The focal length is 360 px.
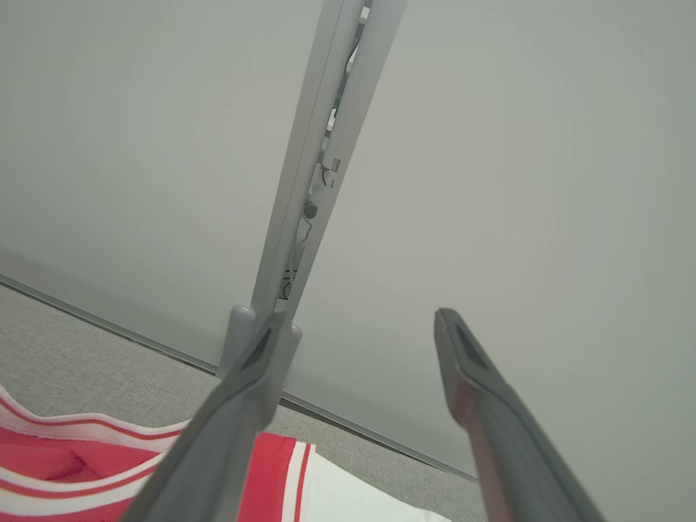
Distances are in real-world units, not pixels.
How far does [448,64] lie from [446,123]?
59mm

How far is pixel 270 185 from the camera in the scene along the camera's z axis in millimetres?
471

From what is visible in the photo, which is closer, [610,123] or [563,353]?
[610,123]

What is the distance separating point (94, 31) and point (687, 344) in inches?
32.75

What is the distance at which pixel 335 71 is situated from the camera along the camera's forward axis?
40.1cm

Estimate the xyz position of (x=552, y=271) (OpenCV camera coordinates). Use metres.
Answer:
(0.252, 0.013, 0.439)

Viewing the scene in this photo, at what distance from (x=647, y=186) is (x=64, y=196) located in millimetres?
776

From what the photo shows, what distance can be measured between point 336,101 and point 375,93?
1.87 inches

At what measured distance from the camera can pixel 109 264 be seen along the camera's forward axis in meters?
0.573

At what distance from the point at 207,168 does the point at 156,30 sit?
16.5 cm

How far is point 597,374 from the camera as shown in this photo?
48.3cm

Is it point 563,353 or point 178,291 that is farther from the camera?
point 178,291

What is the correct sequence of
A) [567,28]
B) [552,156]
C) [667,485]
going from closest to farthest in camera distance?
[567,28] < [552,156] < [667,485]

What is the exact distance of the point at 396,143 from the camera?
42.1 cm

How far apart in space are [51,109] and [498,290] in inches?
25.78

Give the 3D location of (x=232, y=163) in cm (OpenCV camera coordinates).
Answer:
(-15.0, -12.6, 46.9)

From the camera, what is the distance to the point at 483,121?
15.25 inches

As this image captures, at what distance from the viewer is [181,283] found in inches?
21.81

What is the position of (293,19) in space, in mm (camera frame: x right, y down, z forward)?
(-59, -258, 381)

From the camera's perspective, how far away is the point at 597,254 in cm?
41.6

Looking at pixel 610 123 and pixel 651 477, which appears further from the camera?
pixel 651 477

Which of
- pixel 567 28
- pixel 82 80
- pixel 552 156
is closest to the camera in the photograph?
pixel 567 28

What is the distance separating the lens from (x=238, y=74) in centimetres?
41.8
